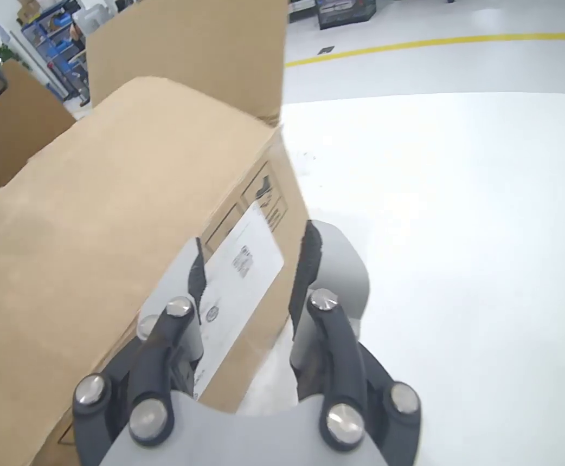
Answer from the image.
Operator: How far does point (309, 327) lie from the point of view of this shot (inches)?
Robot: The camera is 3.1 inches from point (309, 327).
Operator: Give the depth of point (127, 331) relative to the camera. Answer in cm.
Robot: The depth is 10.7 centimeters.
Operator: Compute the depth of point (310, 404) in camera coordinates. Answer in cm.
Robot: 6.1 centimeters from the camera.
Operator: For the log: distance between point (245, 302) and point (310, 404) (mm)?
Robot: 125 millimeters or so.
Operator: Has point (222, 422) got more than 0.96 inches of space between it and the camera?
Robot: Yes.
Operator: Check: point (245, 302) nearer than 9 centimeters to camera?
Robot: No.
